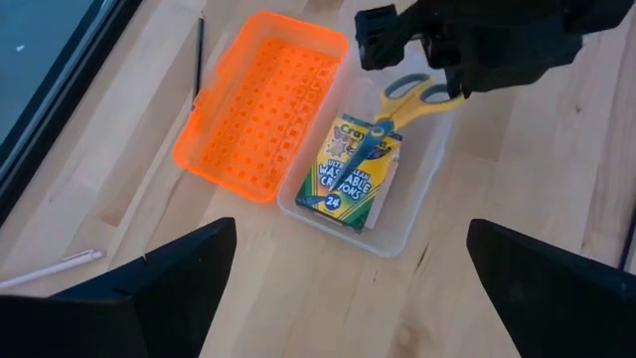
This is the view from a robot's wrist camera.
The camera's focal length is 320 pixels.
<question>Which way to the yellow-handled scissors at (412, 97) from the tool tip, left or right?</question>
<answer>right</answer>
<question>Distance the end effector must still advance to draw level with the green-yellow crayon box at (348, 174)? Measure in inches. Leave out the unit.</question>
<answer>8.0</answer>
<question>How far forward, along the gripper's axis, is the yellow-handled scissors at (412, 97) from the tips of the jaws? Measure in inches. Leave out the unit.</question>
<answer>9.4</answer>
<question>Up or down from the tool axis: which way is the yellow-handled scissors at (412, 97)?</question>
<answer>up</answer>
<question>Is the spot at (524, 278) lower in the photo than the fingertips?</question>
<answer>yes</answer>
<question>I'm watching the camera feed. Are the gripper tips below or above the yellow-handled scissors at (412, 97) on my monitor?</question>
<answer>below</answer>
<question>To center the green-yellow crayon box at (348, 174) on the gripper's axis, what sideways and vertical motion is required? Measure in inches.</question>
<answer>right: 0.6 / down: 1.8</answer>
